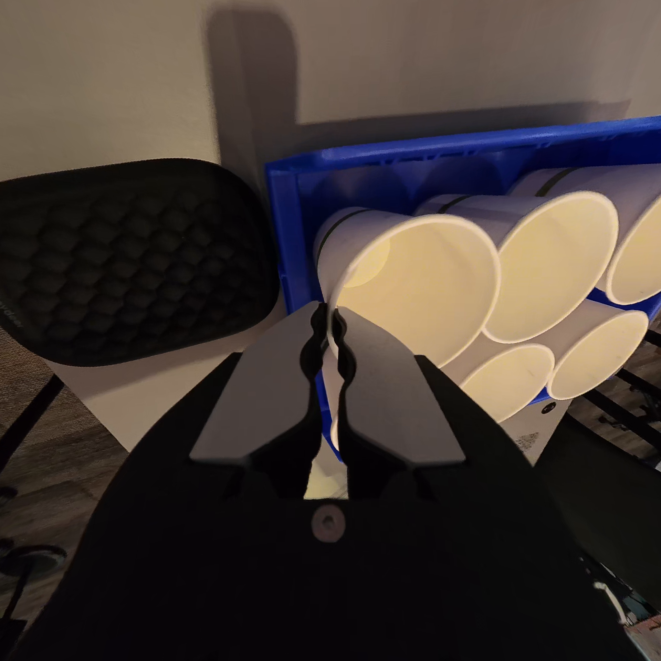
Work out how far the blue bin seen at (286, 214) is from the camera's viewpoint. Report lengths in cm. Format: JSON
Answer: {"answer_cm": 15.9}
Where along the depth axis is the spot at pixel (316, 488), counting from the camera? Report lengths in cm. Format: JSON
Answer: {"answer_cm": 43.8}
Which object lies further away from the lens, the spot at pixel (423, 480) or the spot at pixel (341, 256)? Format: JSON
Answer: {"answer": "spot at pixel (341, 256)"}
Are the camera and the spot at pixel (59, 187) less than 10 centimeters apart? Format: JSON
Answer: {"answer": false}
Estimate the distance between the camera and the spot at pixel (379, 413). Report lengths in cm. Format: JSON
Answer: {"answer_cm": 7.4}
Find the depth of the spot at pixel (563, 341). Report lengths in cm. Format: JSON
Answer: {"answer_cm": 21.1}
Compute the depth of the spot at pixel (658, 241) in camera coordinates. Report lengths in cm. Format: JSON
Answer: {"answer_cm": 18.5}
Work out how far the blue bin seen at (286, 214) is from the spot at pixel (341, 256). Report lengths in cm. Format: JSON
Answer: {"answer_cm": 5.1}
